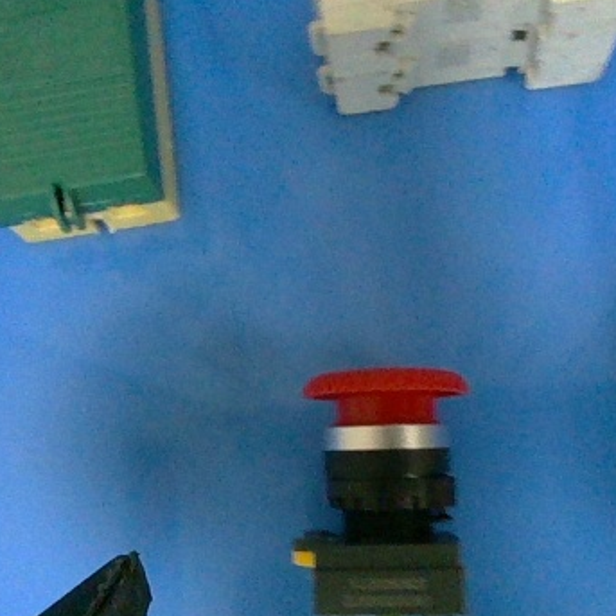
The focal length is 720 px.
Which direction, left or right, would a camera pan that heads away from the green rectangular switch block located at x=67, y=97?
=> right
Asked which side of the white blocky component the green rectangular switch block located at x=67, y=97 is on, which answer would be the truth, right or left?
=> left
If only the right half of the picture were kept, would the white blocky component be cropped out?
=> no
